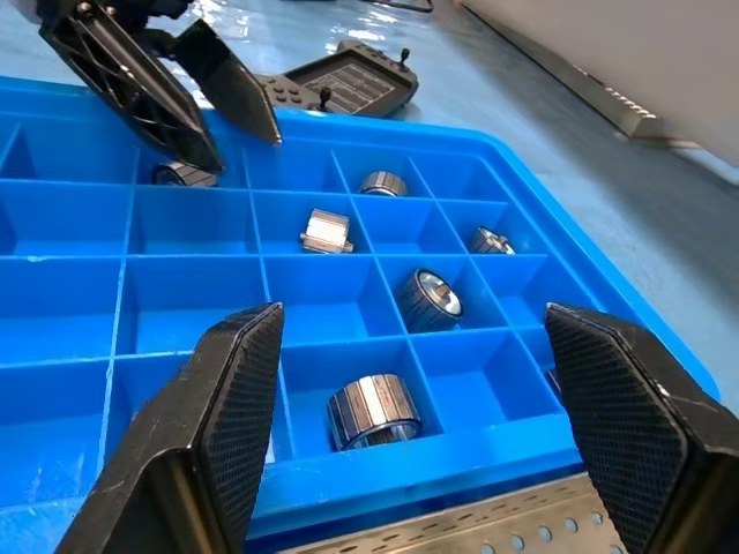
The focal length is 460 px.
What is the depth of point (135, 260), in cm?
17.9
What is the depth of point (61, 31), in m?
0.17
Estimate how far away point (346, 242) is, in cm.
23.7
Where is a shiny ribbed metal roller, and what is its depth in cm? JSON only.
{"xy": [373, 412], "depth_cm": 16.3}
